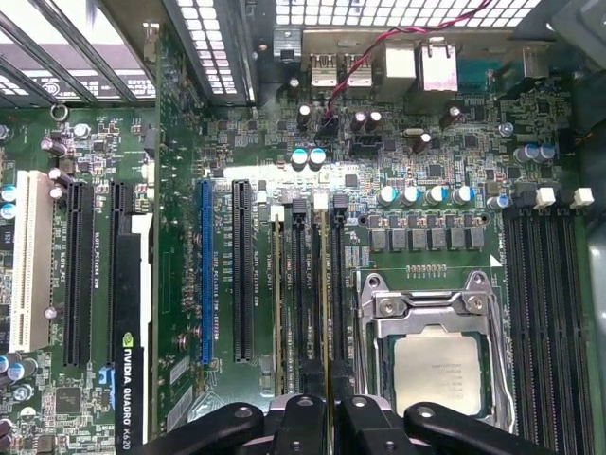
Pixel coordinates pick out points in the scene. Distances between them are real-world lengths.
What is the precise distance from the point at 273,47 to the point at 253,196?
7.3cm

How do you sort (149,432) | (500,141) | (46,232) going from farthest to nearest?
(500,141) > (46,232) > (149,432)

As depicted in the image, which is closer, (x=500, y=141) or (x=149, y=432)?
(x=149, y=432)

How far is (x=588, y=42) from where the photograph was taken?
0.518 ft

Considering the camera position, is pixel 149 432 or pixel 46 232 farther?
pixel 46 232

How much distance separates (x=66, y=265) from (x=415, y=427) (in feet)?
0.574

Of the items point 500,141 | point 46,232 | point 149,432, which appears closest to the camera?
point 149,432

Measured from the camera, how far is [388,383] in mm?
186

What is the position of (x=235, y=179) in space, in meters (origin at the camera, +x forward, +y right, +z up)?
(0.191, -0.034, 0.027)

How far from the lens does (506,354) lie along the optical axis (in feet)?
0.636

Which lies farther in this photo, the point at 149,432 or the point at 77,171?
the point at 77,171

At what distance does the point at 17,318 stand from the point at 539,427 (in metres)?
0.261

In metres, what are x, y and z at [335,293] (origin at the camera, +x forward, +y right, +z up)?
(0.191, 0.017, -0.031)

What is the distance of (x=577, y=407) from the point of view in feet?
0.628

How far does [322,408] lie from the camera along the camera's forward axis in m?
0.114

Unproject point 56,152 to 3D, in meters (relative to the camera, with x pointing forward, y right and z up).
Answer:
(0.189, -0.126, 0.041)

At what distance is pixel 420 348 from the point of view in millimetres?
186

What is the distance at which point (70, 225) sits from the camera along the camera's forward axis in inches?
7.33

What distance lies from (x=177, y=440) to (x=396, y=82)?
17.4cm

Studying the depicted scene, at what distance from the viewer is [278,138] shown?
201 mm

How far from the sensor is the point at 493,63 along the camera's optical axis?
0.196 metres

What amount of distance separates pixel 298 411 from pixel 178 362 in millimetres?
54

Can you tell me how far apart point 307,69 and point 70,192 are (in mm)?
135
